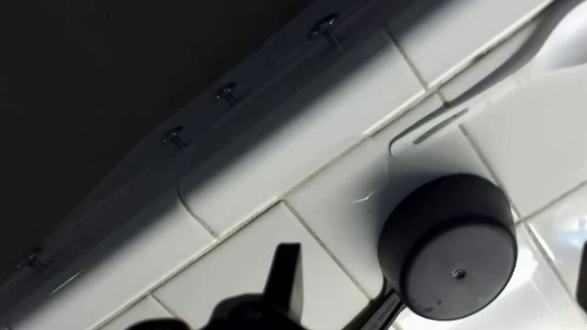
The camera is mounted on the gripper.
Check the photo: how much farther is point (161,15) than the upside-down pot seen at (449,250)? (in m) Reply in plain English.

Behind the upside-down pot seen at (449,250), at a greater camera distance, sits point (161,15), by 0.937 metres.

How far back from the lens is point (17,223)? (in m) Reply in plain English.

The distance from the camera to point (17,223) is 1.426 metres.

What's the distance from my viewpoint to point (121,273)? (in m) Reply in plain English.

From the lens, point (121,273) is about 0.341 metres away.

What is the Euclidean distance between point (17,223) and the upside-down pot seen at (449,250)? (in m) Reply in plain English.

The Euclidean distance from point (17,223) to the upside-down pot seen at (449,250) measures 1.402 metres.

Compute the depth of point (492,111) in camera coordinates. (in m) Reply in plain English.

From where the picture was taken, point (492,111) is about 0.289 metres away.

